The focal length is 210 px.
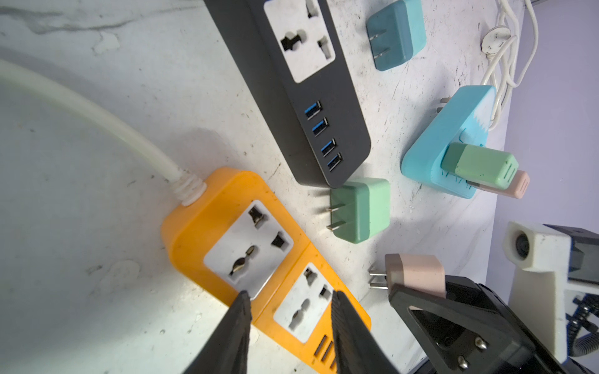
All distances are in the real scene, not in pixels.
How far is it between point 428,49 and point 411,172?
140mm

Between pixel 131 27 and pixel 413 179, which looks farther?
pixel 413 179

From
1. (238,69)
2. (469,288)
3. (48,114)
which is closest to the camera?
(48,114)

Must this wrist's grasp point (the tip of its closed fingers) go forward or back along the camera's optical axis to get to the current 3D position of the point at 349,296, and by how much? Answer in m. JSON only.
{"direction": "forward", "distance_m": 0.051}

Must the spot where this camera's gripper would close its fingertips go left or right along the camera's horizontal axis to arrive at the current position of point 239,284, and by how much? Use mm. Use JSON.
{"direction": "left", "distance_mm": 25}

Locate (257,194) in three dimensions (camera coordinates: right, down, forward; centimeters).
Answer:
(-1.7, 0.5, 9.8)

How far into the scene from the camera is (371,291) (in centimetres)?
21.7

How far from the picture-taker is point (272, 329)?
0.359 ft

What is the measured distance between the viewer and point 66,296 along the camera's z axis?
0.086m

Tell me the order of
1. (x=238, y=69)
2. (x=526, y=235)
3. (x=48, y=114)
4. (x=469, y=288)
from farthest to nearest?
(x=469, y=288)
(x=526, y=235)
(x=238, y=69)
(x=48, y=114)

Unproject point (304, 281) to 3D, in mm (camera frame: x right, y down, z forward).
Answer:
(6, 52, 120)

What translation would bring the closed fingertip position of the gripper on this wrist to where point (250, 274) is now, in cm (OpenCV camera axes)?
(-2.0, -1.1, 0.5)

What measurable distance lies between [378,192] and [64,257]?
0.178 metres

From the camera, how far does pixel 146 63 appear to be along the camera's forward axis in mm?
95

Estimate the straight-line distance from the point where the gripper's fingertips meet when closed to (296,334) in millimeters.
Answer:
38

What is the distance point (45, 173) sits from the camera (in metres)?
0.080

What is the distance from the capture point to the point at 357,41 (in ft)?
0.567

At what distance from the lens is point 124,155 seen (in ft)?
0.305

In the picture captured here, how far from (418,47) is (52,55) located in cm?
23.1

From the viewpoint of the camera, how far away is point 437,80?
0.866 feet

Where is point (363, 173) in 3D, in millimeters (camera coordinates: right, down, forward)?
(63, -10, 193)

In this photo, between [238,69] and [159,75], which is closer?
[159,75]

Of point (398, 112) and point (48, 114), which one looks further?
point (398, 112)

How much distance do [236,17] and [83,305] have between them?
13.5 centimetres

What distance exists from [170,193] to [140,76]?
0.051m

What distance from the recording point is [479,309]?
6.60 inches

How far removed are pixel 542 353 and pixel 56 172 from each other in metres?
0.301
